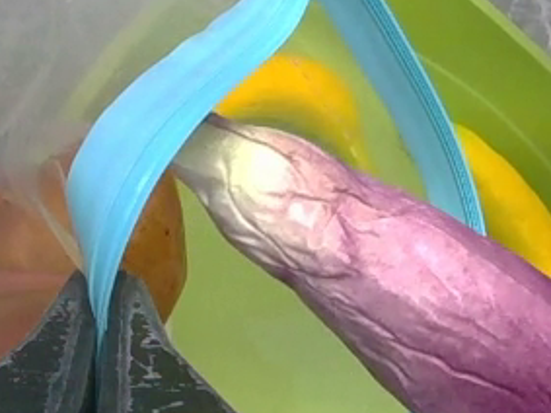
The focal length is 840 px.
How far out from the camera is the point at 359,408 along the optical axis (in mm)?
429

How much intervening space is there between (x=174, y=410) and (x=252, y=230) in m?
0.06

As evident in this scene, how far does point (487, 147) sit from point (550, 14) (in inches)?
6.60

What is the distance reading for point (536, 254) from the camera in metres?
0.47

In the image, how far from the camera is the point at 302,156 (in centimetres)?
14.7

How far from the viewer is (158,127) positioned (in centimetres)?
13.3

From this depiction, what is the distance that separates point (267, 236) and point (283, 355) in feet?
0.92

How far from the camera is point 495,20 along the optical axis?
17.63 inches

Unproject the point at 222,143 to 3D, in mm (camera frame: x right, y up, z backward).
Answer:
(-9, 11, -145)

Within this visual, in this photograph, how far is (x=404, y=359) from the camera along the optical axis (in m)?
0.14

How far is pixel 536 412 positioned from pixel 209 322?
26.9cm

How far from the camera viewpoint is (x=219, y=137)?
14.6cm

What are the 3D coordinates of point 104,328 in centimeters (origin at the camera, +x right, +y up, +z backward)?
(-2.4, -1.7, -11.4)

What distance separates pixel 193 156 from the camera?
0.14 metres

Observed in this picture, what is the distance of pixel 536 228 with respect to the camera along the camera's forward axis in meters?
0.47

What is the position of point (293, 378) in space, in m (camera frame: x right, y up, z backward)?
(0.007, -0.083, -0.415)
